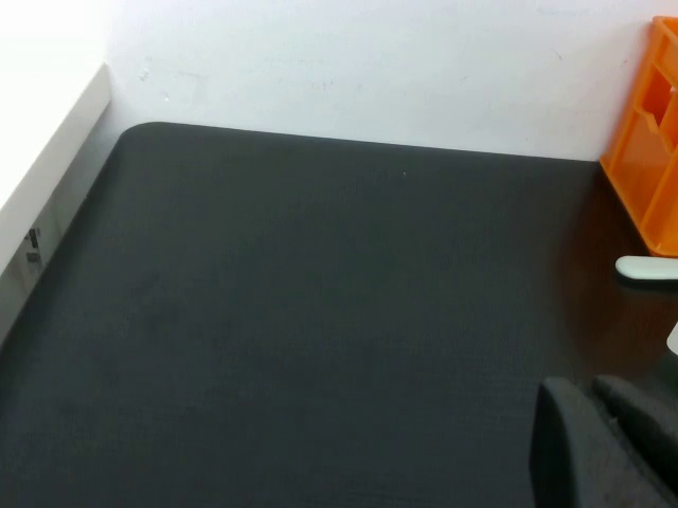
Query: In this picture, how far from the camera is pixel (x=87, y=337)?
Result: It's about 36.3cm away.
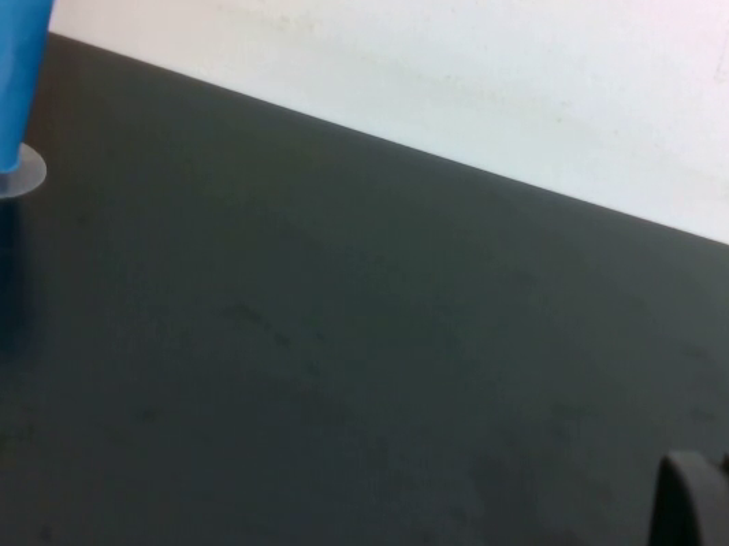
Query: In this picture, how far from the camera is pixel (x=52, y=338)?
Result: It's about 35.7cm away.
